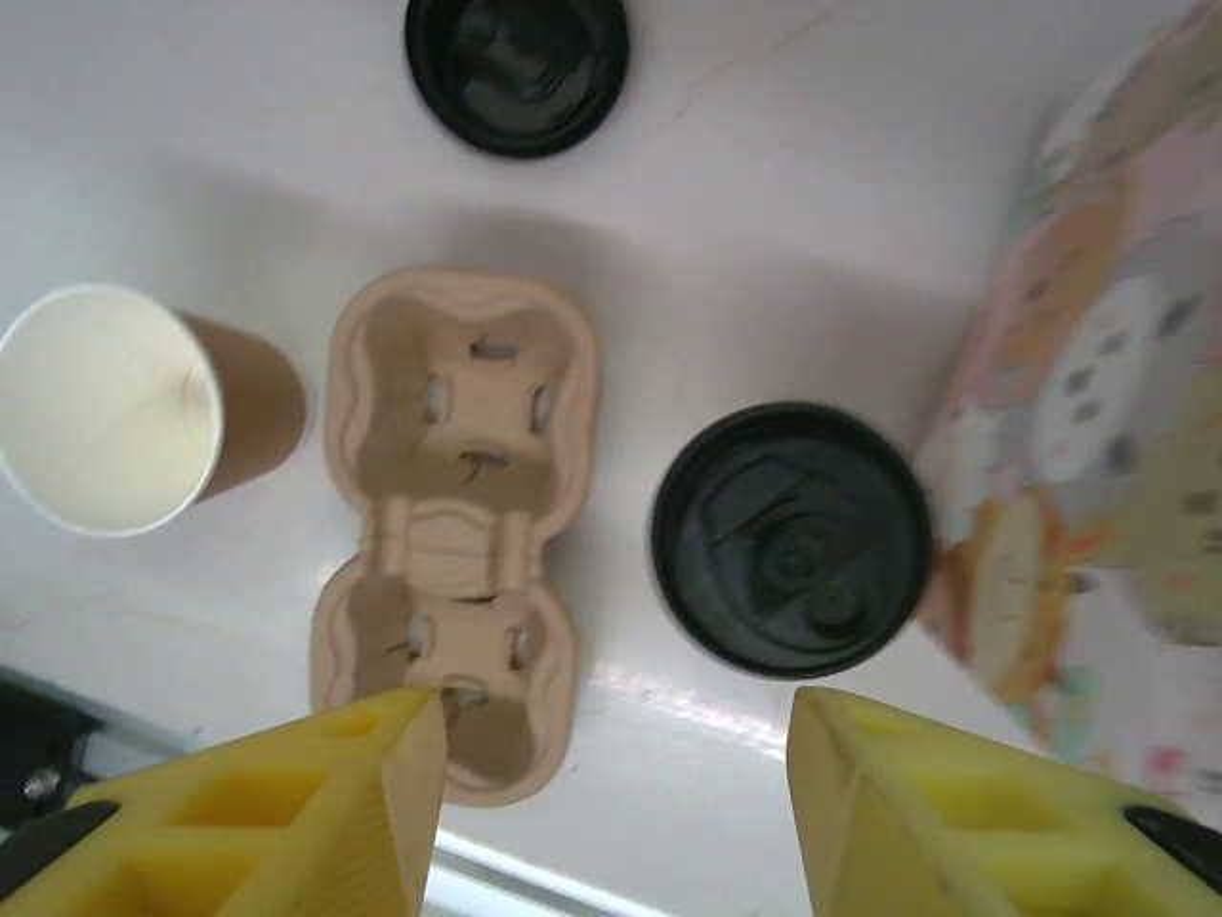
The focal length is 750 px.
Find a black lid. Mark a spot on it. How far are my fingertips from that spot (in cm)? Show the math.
Where the fingertips would meet: pixel (618, 727), depth ~ 9.4 cm
Black lid: pixel (791, 520), depth ~ 22.1 cm
Forward = object depth - fingertip depth = 22.1 - 9.4 = 12.7 cm
Right of the fingertips ~ 5.3 cm
Down from the fingertips ~ -1.5 cm
Straight-line distance = sqrt(forward**2 + right**2 + down**2) = sqrt(12.7**2 + 5.3**2 + (-1.5)**2) = 13.8 cm
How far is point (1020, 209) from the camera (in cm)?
29.1
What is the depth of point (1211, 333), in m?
0.148
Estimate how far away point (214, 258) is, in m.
0.341
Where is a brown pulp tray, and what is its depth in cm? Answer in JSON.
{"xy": [464, 373], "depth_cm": 32.6}
